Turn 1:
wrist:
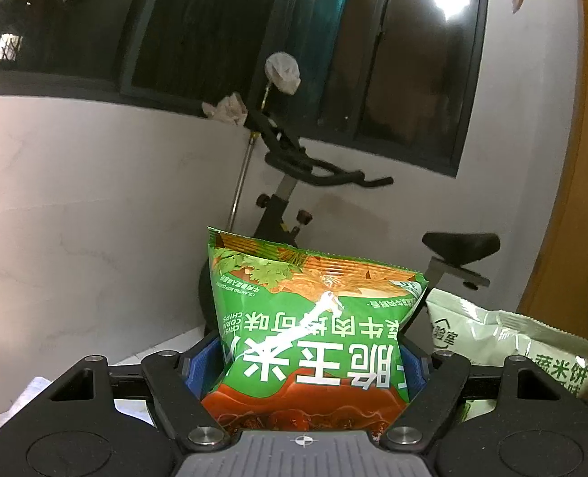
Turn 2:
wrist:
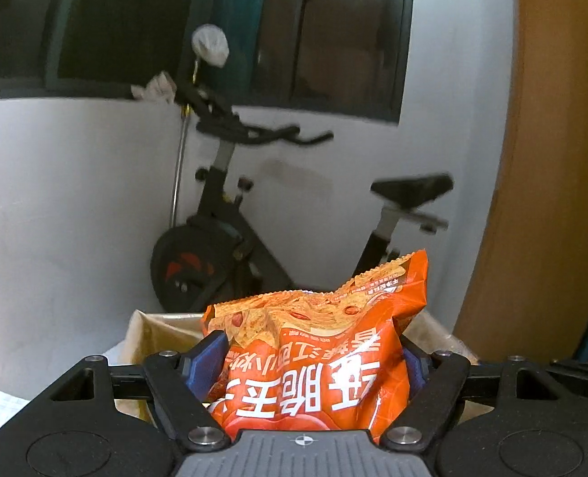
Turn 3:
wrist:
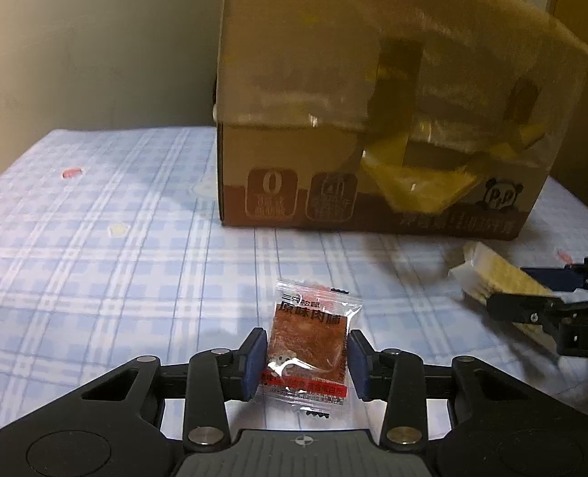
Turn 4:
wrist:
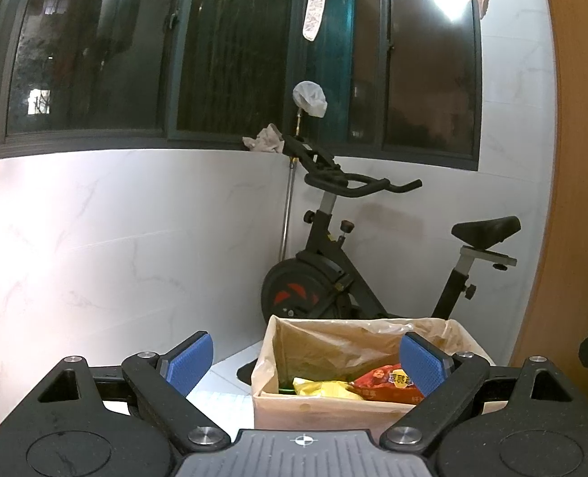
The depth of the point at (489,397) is eight centimetres.
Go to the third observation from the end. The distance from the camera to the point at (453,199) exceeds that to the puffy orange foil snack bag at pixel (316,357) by ninety-eight centimetres.
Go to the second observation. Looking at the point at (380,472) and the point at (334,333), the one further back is the point at (334,333).
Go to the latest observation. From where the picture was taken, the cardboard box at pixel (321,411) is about thirty centimetres away.
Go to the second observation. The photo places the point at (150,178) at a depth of one hundred twenty-nine centimetres.
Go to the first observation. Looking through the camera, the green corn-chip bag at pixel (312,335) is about twelve centimetres away.
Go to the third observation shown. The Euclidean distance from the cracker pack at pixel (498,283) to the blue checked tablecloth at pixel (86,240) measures thirty-one centimetres.
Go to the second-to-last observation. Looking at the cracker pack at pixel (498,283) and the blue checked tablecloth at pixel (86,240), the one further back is the blue checked tablecloth.
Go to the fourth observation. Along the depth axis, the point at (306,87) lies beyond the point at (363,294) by thirty-four centimetres.
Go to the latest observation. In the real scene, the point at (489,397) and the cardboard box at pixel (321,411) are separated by twenty-six centimetres, point to point.
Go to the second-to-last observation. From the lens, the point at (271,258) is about twenty-four centimetres away.
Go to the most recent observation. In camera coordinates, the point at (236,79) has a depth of one hundred fifty centimetres.
